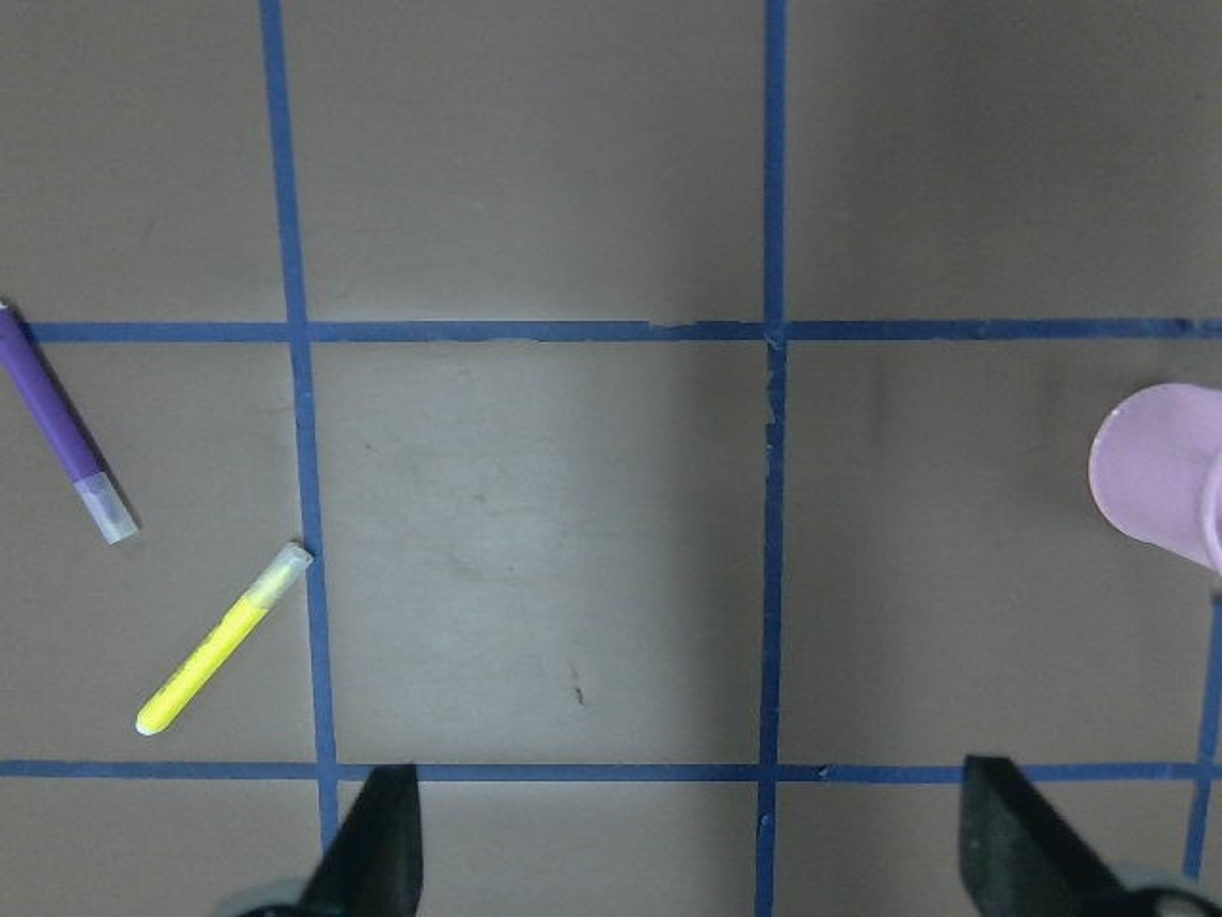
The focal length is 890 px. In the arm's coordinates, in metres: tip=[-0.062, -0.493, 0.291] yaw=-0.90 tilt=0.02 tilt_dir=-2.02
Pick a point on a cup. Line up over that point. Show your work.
Cup: pixel (1156, 453)
Spot straight below the gripper: (640, 497)
Gap right in the picture ≈ 0.230 m
Gap up in the picture ≈ 0.026 m
Picture right, in the arm's axes = (cos(yaw), sin(yaw)) = (cos(-0.90), sin(-0.90)) = (0.622, -0.783)
Picture up, in the arm's axes = (-sin(yaw), cos(yaw)) = (0.783, 0.622)
Move = gap right × picture right + gap up × picture up = 0.230 × (0.622, -0.783) + 0.026 × (0.783, 0.622) = (0.163, -0.164) m
New position = tip + move = (-0.062, -0.493) + (0.163, -0.164) = (0.101, -0.657) m
Distance to move = √(0.163² + (-0.164)²) = 0.231 m
Lined up already (within 0.02 m)? 0.231 ≥ 0.02, so no
